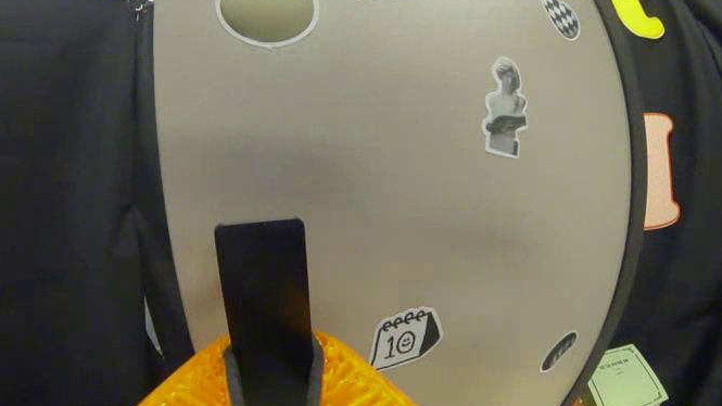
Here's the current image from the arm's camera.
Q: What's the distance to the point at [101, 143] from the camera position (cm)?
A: Around 89.6 cm
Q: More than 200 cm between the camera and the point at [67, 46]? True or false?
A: False
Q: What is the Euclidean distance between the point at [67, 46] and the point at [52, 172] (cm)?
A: Around 55.1 cm
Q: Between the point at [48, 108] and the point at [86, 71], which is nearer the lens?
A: The point at [48, 108]
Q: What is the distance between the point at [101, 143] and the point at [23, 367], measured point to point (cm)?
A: Around 92.1 cm
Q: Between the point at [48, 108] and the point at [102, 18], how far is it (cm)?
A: Around 50.0 cm
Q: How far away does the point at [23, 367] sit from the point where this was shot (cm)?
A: Around 54.8 cm
